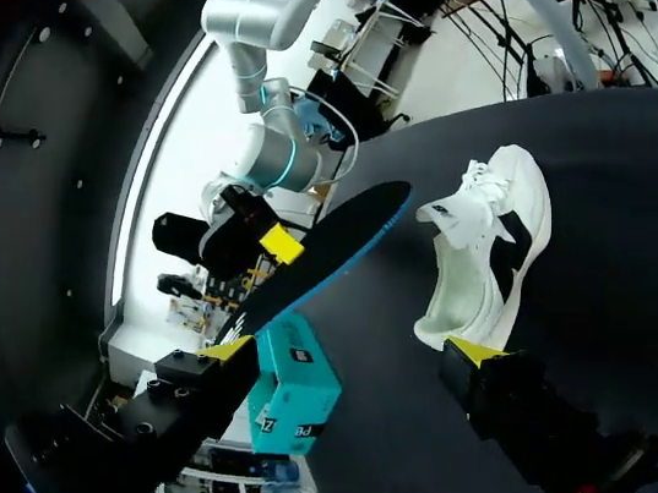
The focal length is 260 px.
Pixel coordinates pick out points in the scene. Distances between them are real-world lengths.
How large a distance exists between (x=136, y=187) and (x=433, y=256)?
3.18 meters

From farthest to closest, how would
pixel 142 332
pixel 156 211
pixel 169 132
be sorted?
pixel 142 332 → pixel 156 211 → pixel 169 132

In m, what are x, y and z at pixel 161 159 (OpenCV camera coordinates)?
(-2.169, -1.087, 2.669)

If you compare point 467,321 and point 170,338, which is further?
point 170,338

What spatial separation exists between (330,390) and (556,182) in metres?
0.59

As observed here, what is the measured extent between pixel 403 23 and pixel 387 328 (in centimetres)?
461.5

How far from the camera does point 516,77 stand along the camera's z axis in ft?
3.39

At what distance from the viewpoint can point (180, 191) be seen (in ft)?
9.35

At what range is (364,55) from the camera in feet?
10.07

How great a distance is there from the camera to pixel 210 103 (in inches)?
105.17

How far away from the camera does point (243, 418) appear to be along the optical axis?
8.407 ft

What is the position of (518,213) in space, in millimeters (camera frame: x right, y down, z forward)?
(220, -39, 241)

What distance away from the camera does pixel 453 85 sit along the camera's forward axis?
1707 millimetres

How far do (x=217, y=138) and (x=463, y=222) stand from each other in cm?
328.9

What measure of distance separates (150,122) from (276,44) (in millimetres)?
2899

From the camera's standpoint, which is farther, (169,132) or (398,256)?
(169,132)

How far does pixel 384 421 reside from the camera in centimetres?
38.7

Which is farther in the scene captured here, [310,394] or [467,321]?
[310,394]

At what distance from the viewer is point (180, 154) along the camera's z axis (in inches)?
107.70

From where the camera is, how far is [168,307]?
3.14 meters

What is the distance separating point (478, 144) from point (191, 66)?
129.71 inches

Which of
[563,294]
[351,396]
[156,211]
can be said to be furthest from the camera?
[156,211]

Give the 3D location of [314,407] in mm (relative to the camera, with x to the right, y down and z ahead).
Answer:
(-42, 382, 527)
